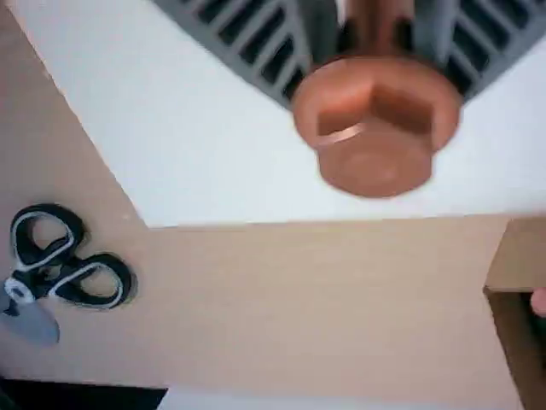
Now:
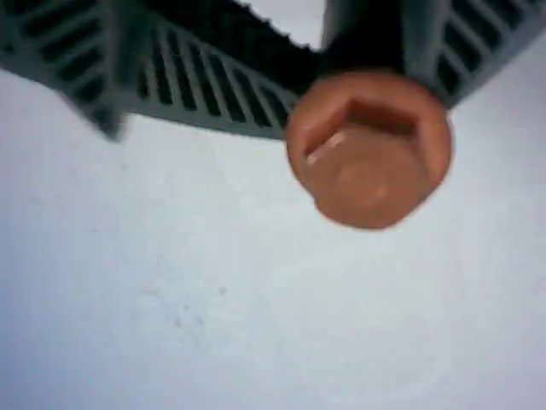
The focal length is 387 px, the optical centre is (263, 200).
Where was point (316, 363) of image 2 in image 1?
out of view
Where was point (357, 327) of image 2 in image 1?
out of view
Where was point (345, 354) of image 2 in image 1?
out of view
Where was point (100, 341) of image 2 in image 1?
out of view
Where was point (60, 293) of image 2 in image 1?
out of view
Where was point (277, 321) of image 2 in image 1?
out of view
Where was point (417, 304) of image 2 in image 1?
out of view
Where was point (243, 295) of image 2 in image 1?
out of view
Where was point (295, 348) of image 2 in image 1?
out of view
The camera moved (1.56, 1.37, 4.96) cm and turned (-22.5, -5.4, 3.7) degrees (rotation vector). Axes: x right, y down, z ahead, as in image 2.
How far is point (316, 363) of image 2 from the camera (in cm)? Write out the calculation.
Match in image 1: out of view, so can't triangulate
Depth by eye ≈ 21.7 cm
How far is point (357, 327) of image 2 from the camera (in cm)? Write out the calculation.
Match in image 1: out of view, so can't triangulate
Depth by eye ≈ 23.2 cm
